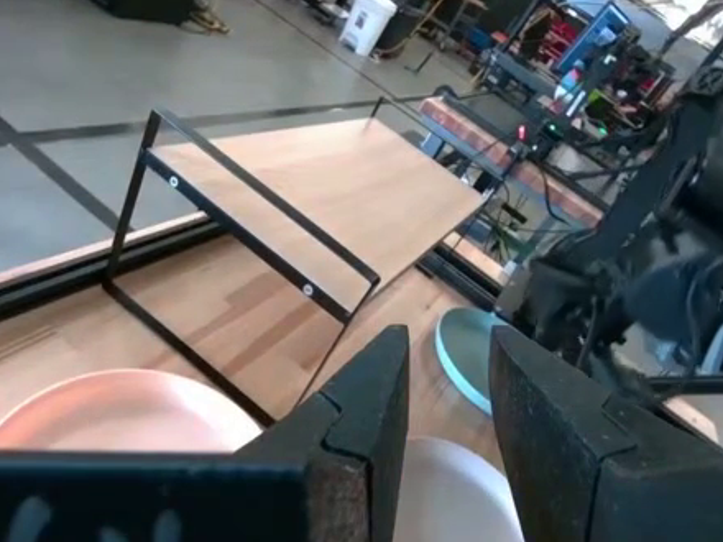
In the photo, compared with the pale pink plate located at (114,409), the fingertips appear higher.
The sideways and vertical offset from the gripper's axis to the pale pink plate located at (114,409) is 22.3 cm to the left and 17.8 cm down.
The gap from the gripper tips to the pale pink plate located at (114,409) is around 36.2 cm.
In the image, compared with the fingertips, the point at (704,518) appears lower.
